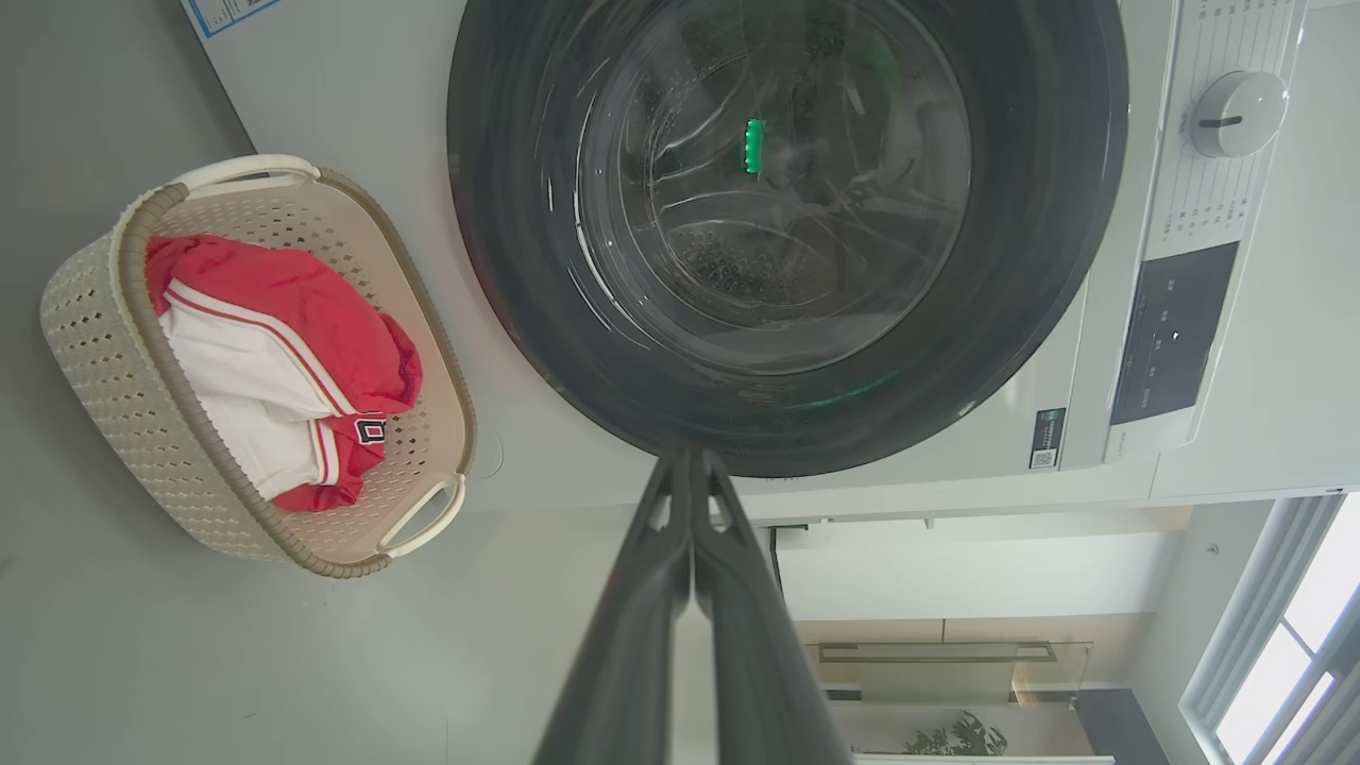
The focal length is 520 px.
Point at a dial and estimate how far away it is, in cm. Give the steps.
Pixel: (1237, 113)
Edge pixels: (1238, 70), (1238, 157)
Size in the image = 157 - 70 = 87 px
Actual size: about 6.1 cm
Distance from the camera = focal length * actual size / size in the image = 520 * 6.1 / 87 = 36.5 cm
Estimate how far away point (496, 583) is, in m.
0.868
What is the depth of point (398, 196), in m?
0.451
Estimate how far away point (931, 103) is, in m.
0.387
